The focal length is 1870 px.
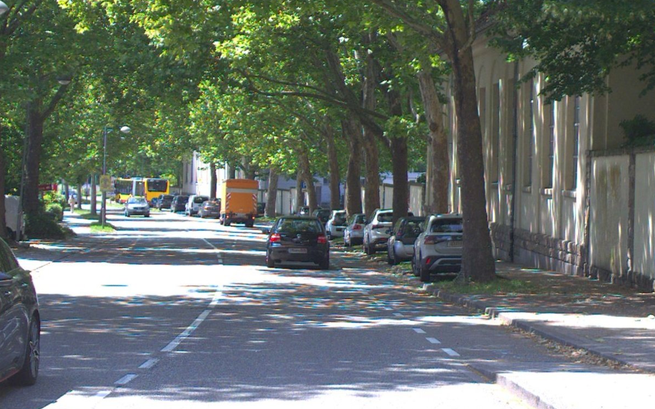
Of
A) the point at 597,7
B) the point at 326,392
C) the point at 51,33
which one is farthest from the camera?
the point at 51,33

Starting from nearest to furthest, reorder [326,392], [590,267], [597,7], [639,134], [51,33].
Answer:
[326,392], [597,7], [639,134], [590,267], [51,33]

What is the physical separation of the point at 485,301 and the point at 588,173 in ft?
53.5

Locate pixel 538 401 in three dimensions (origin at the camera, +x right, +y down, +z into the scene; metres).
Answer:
(1.74, 1.61, 15.36)

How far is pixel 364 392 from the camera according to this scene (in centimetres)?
1641

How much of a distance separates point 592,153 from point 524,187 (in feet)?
40.4

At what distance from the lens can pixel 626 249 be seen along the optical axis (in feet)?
132

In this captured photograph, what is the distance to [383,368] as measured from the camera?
746 inches

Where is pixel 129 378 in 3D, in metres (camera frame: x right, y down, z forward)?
(-1.85, 1.62, 17.49)

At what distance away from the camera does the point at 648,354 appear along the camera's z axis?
19.8 meters

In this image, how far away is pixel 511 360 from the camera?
2027 centimetres

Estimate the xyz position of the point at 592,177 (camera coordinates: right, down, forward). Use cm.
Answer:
(642, -65, 4536)

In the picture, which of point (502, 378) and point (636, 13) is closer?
point (502, 378)

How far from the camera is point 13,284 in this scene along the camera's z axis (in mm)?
14782

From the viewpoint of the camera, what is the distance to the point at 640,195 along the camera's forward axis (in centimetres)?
3890

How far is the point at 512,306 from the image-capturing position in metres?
30.3

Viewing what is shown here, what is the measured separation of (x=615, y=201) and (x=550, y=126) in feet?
34.2

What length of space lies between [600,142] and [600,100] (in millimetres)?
1010

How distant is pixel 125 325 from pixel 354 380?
27.0 feet

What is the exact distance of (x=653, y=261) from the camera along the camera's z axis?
3719 cm

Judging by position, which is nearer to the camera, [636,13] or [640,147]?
[636,13]

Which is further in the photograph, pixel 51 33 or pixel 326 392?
pixel 51 33

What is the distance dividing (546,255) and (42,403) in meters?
37.8
